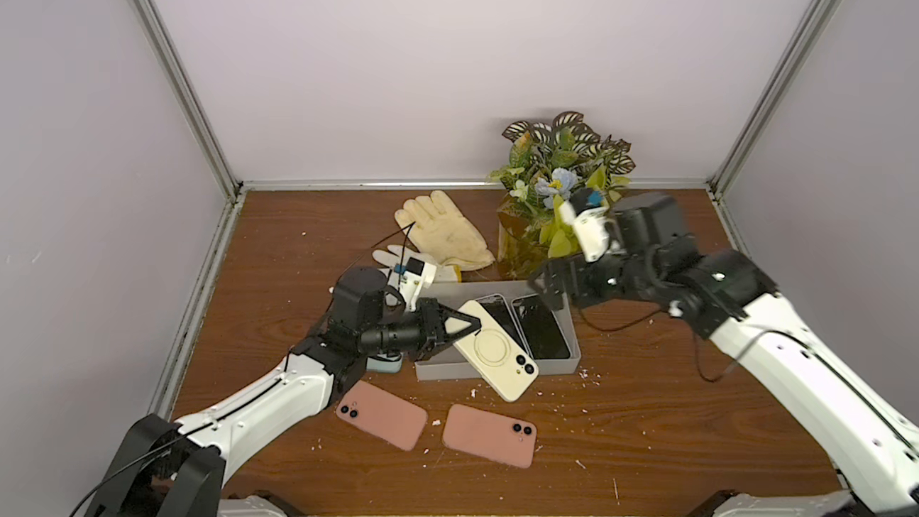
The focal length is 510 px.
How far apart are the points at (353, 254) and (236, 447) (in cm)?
65.9
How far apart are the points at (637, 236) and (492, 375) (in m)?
0.31
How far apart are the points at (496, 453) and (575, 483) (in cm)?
13.2
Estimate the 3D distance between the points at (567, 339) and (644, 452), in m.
0.22
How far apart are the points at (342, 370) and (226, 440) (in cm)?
17.6
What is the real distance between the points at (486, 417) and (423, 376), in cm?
13.3
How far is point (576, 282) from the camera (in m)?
0.64
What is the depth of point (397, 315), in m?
0.71
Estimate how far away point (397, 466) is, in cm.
83.9
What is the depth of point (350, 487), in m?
0.82
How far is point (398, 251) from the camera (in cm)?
109.4
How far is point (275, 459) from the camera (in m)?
0.84
